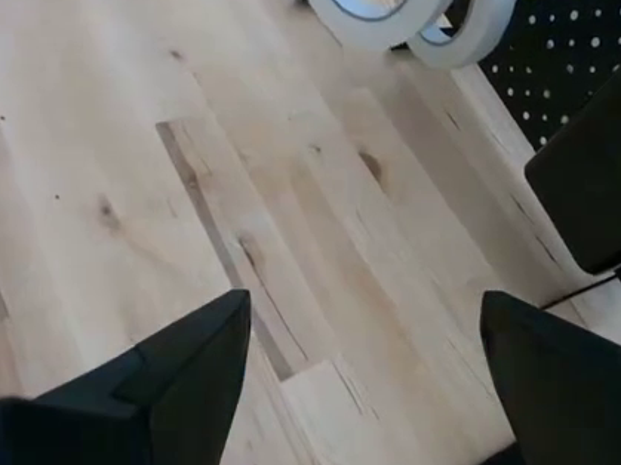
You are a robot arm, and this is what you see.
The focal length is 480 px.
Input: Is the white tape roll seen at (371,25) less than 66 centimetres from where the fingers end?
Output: yes
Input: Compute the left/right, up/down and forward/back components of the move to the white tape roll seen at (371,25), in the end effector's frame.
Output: right 2.6 centimetres, up 6.8 centimetres and forward 29.7 centimetres
